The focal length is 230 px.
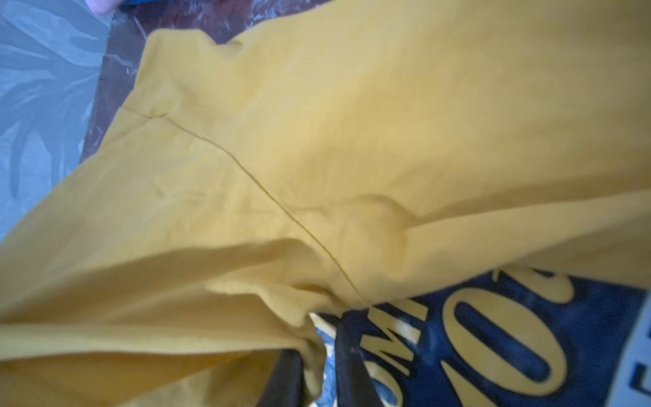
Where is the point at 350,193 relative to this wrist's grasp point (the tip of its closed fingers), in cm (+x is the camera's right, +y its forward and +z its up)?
(1.5, 0.3, 5.5)

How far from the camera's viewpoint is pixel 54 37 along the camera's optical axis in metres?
0.336

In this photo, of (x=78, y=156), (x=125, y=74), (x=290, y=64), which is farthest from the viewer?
(x=78, y=156)

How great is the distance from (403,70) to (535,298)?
0.288 feet

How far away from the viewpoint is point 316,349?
0.087 meters

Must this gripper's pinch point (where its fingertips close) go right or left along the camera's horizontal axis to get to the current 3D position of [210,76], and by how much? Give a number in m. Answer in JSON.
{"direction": "left", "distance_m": 0.068}

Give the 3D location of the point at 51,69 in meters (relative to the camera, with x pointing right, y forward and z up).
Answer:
(-0.399, 0.344, 0.191)

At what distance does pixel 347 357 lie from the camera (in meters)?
0.074

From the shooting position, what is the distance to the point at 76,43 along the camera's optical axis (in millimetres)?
354

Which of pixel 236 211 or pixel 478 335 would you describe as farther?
pixel 236 211

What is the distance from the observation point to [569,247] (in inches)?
2.76

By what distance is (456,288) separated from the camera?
0.284 feet

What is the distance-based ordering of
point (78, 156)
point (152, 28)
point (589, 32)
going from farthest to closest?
1. point (78, 156)
2. point (152, 28)
3. point (589, 32)

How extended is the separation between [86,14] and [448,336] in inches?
22.77

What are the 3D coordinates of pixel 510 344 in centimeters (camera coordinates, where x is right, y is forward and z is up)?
(6.5, 7.7, -4.4)

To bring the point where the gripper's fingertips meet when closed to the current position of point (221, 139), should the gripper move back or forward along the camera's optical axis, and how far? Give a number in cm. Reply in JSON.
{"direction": "forward", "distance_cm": 3.5}

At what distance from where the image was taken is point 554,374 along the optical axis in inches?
2.84

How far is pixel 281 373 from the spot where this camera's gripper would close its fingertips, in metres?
0.028

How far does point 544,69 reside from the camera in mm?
75

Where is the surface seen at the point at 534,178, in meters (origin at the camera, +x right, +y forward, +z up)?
(0.071, 0.075, 0.008)

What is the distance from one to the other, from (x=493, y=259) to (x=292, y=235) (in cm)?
7.5

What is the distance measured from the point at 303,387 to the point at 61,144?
1.766 feet

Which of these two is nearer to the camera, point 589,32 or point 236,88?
point 589,32

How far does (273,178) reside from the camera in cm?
10.8

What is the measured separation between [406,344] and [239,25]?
21.5 centimetres

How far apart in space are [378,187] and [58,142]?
53.8cm

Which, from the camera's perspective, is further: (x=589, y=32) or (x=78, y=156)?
(x=78, y=156)
